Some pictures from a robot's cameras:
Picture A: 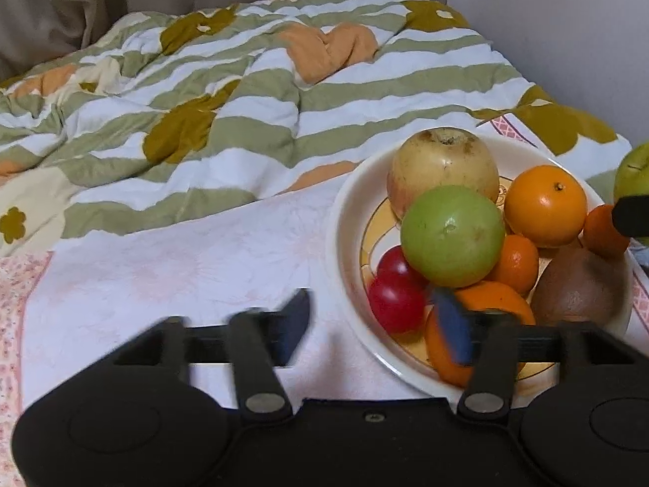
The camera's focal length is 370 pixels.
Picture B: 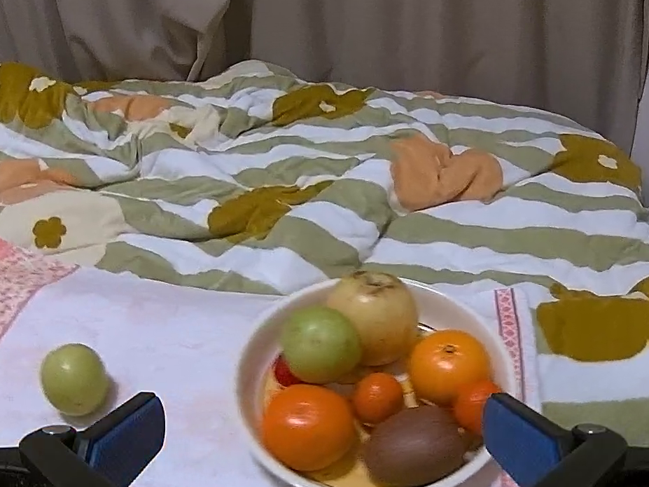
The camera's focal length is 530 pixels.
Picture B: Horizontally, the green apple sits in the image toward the left.
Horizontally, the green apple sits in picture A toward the right.
